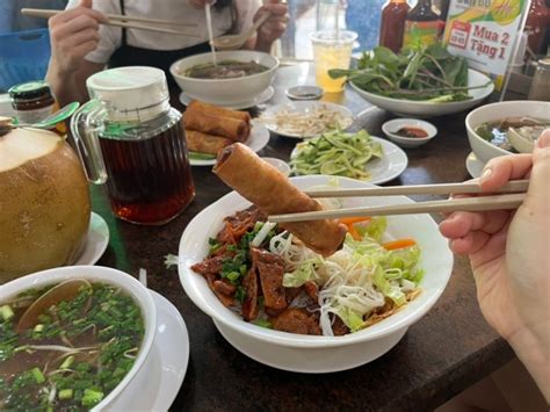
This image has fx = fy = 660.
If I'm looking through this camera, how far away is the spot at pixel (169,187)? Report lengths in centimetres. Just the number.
71
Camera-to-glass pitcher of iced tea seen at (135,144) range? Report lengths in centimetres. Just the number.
67
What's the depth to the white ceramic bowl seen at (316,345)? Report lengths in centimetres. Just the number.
50
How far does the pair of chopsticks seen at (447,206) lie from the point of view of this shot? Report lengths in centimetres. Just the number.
51
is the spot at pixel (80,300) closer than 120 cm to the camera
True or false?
True
